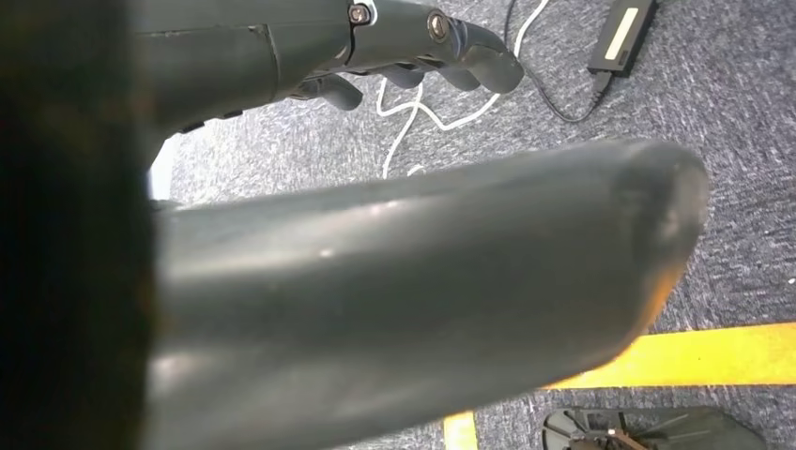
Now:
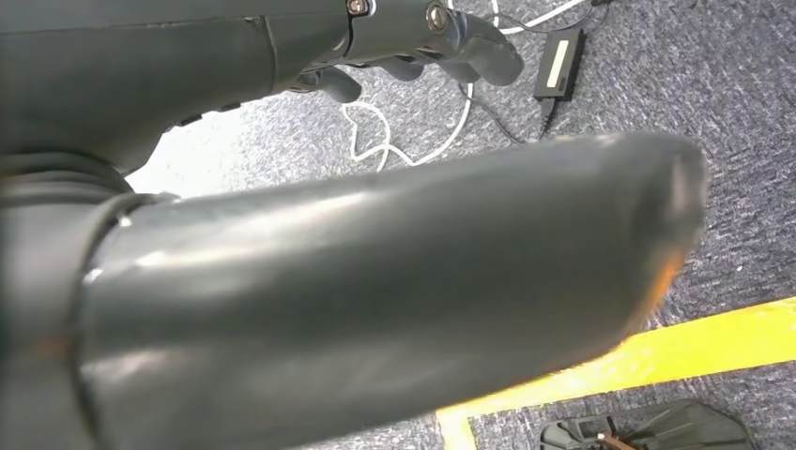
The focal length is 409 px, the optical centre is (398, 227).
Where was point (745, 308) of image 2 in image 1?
[790, 323]
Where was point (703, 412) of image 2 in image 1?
[723, 422]
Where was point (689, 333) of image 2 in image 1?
[720, 340]
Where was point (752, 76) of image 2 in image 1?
out of view
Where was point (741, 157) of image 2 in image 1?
out of view
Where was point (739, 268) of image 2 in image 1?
[790, 281]
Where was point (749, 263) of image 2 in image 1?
out of view
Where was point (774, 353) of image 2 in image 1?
out of view
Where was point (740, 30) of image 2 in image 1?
out of view
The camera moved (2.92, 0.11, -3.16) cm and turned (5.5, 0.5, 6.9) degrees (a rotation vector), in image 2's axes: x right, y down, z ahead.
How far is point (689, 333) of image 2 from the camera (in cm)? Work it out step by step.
Match in image 1: (720, 340)
Lens distortion: small
Without the rotation = (720, 340) rotated by (-5.5, -0.5, -6.9) degrees = (737, 342)
Shift in x = 737 - 689 = 48 px
Pixels from centre = 737 - 398 = 339 px
Depth = (focal length * move right - pixels from centre * move ahead) / shift = (409 * 2.92 - 339 * (-3.16)) / 48 = (1194.28 - (-1071.24)) / 48 = 2265.52 / 48 = 47.2 cm
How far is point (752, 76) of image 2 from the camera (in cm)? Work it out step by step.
Match in image 1: out of view, so can't triangulate
Depth ~ 48.5 cm
